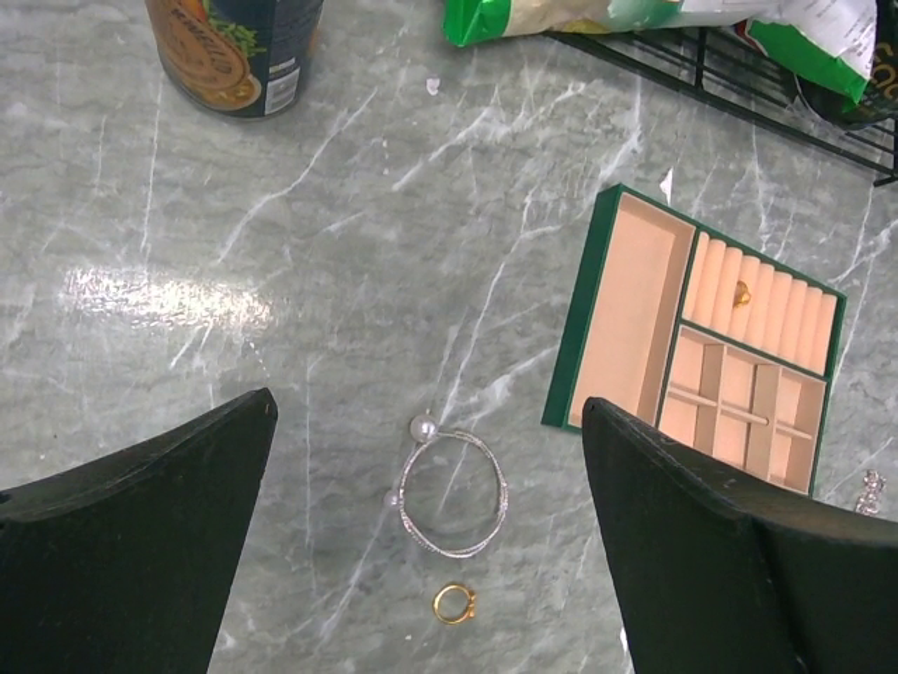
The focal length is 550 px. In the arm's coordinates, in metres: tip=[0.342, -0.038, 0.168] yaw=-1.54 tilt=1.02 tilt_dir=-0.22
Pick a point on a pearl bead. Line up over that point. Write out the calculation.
Pearl bead: pixel (423, 427)
Spot straight below the gripper: (330, 398)
Offset right in the image ≈ 0.050 m
Offset up in the image ≈ -0.016 m
Image right, in the arm's axes = (cos(yaw), sin(yaw)) = (cos(-1.54), sin(-1.54)) = (0.031, -1.000)
Image up, in the arm's axes = (-sin(yaw), cos(yaw)) = (1.000, 0.031)
Move = offset right * image right + offset up * image up = 0.050 * (0.031, -1.000) + (-0.016) * (1.000, 0.031) = (-0.014, -0.050) m
New position = tip + move = (0.342, -0.038) + (-0.014, -0.050) = (0.328, -0.088) m
Length of the move = sqrt((-0.014)^2 + (-0.050)^2) = 0.052 m
Lined up already (within 0.02 m)? 0.052 >= 0.02, so no
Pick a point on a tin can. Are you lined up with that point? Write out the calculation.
Tin can: pixel (239, 55)
Spot straight below the gripper: (330, 398)
Offset right in the image ≈ -0.053 m
Offset up in the image ≈ 0.138 m
Image right, in the arm's axes = (cos(yaw), sin(yaw)) = (cos(-1.54), sin(-1.54)) = (0.031, -1.000)
Image up, in the arm's axes = (-sin(yaw), cos(yaw)) = (1.000, 0.031)
Move = offset right * image right + offset up * image up = -0.053 * (0.031, -1.000) + 0.138 * (1.000, 0.031) = (0.136, 0.057) m
New position = tip + move = (0.342, -0.038) + (0.136, 0.057) = (0.478, 0.019) m
Length of the move = sqrt(0.136^2 + 0.057^2) = 0.147 m
Lined up (within 0.02 m)? 0.147 >= 0.02, so no
